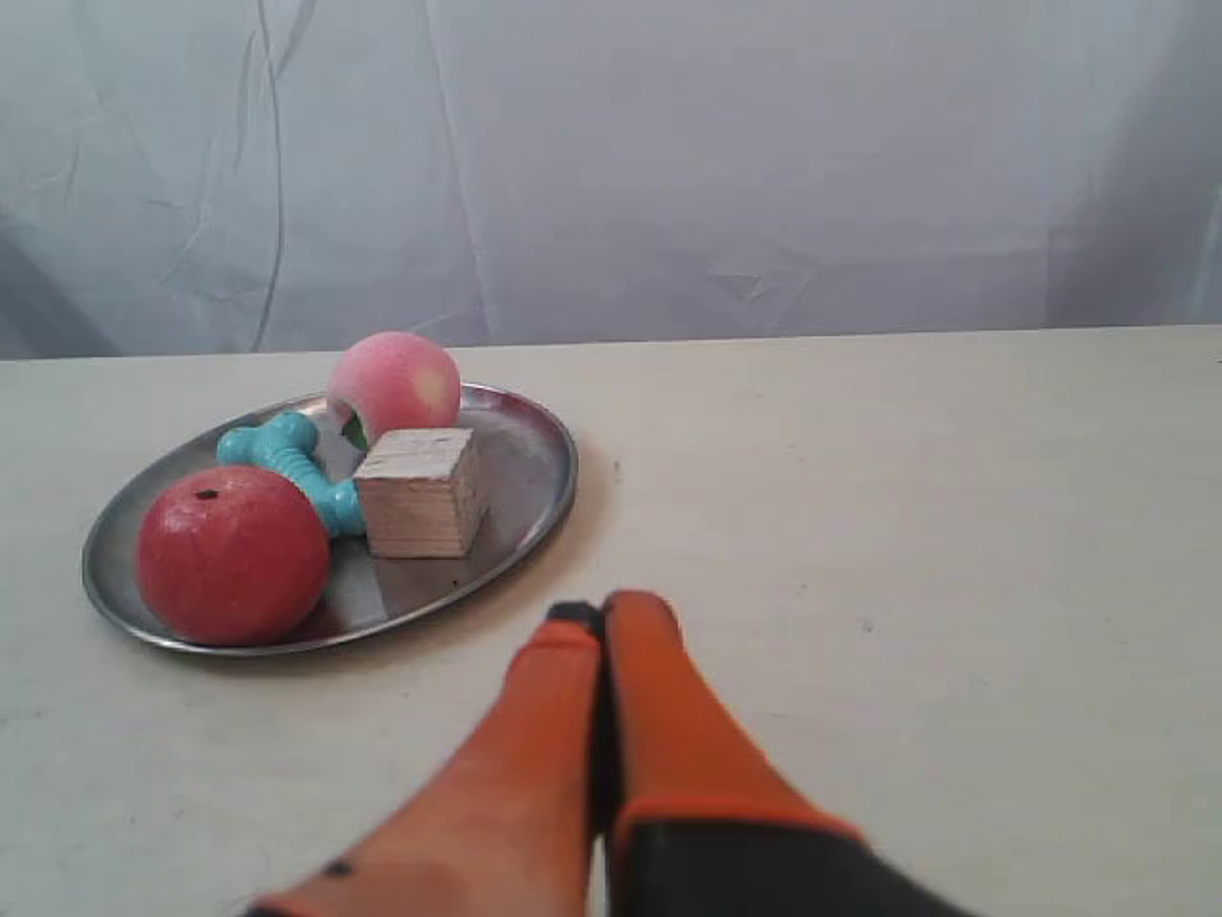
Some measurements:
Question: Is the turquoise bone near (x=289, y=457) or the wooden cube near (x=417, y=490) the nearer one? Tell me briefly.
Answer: the wooden cube

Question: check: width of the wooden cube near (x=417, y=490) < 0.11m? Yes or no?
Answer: Yes

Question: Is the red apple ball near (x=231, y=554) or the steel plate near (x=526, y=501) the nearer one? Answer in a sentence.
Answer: It's the red apple ball.

